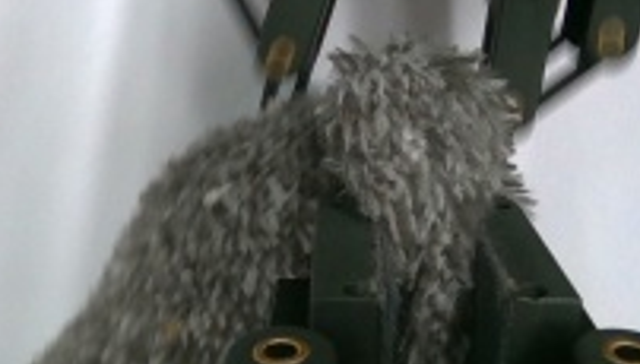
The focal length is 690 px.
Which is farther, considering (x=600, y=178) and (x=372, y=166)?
(x=600, y=178)

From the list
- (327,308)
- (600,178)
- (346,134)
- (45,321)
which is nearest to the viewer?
(327,308)

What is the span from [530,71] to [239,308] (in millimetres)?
71

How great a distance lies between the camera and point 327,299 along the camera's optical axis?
7.6 centimetres

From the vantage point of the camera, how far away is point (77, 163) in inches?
7.51

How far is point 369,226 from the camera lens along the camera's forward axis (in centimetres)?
9.1

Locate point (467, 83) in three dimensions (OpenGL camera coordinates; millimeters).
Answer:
(23, 15, -106)

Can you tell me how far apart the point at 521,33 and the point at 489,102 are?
0.085ft

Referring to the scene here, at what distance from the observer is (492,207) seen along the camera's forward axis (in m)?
0.096

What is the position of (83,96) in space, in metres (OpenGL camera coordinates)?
(-0.066, 0.024, -0.197)

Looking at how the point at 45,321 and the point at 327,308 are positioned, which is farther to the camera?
the point at 45,321

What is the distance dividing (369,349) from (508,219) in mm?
30

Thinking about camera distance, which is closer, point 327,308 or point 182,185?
point 327,308

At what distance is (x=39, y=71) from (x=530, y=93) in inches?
5.47

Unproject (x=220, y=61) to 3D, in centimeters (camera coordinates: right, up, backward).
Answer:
(-2.9, 3.5, -20.4)

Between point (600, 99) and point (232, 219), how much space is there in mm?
145

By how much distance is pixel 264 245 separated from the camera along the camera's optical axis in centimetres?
10.2

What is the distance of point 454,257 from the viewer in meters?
0.091

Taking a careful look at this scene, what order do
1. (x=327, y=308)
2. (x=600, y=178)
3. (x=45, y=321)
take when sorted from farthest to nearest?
(x=600, y=178)
(x=45, y=321)
(x=327, y=308)

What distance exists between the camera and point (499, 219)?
93mm

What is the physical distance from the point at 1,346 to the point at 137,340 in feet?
0.280

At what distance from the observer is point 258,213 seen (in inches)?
4.12

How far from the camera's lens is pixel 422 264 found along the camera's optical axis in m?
0.090
